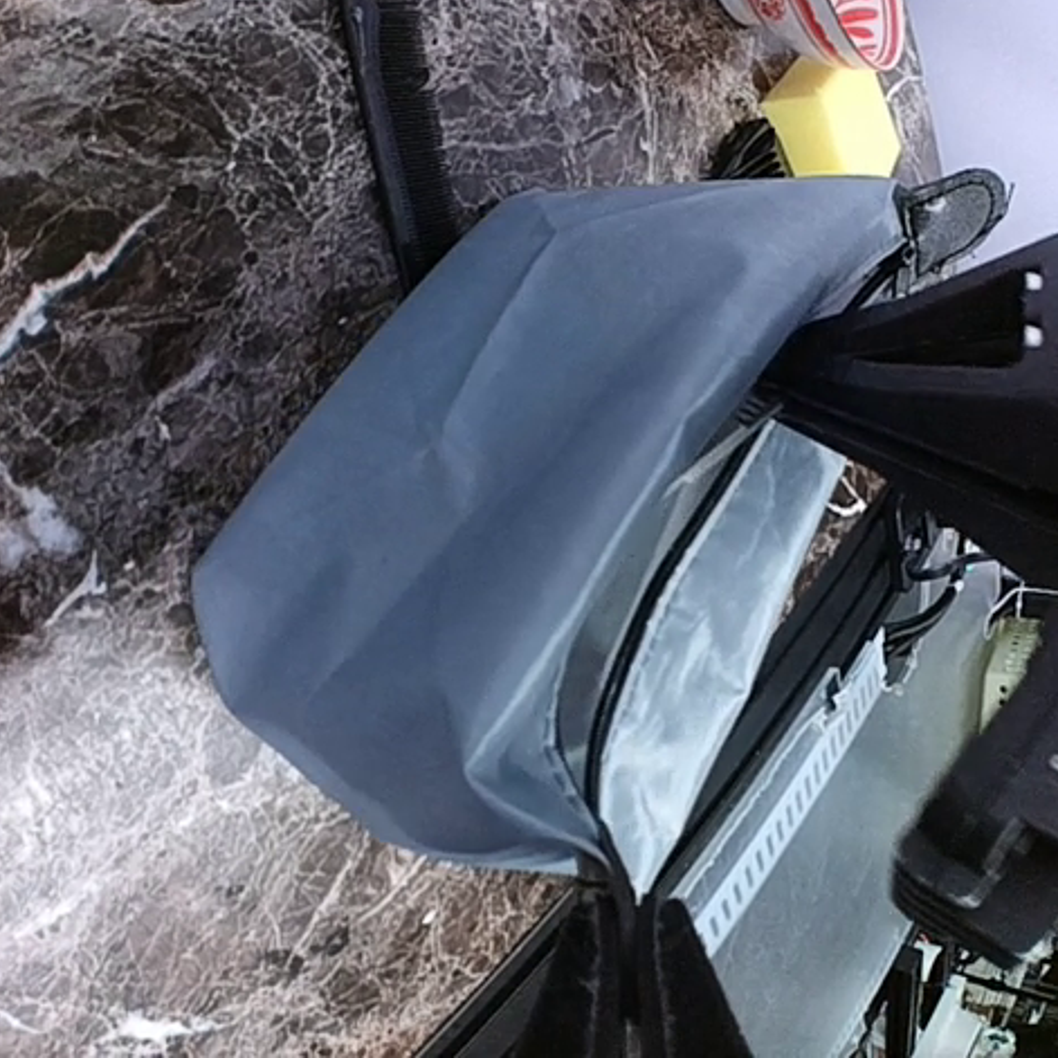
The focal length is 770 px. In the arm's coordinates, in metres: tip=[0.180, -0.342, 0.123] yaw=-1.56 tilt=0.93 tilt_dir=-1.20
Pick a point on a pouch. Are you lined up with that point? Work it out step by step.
Pouch: pixel (475, 499)
Spot straight below the gripper: (252, 723)
Offset right in the picture ≈ 0.007 m
Offset up in the picture ≈ 0.054 m
Picture right, in the arm's axes = (cos(yaw), sin(yaw)) = (cos(-1.56), sin(-1.56)) = (0.011, -1.000)
Picture up, in the arm's axes = (-sin(yaw), cos(yaw)) = (1.000, 0.011)
Move = offset right × picture right + offset up × picture up = 0.007 × (0.011, -1.000) + 0.054 × (1.000, 0.011) = (0.054, -0.006) m
Target = tip + move = (0.180, -0.342) + (0.054, -0.006) = (0.234, -0.348) m
Length of the move = √(0.054² + (-0.006)²) = 0.054 m
Lined up (within 0.02 m)? 0.054 ≥ 0.02, so no
